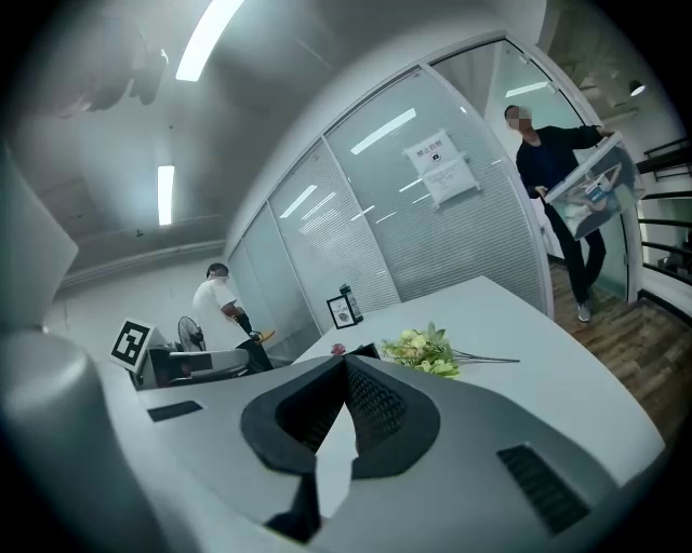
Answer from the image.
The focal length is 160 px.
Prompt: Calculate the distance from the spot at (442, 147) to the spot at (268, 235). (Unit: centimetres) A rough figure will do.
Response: 218 centimetres

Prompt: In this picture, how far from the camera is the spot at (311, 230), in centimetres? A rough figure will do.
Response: The camera is 165 centimetres from the spot at (311, 230).

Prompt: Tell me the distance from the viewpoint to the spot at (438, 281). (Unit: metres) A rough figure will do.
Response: Depth: 1.10 metres.

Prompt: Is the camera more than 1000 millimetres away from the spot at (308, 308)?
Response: yep

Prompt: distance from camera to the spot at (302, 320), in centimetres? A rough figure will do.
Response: Depth: 210 centimetres.

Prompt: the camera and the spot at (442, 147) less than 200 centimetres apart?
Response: yep

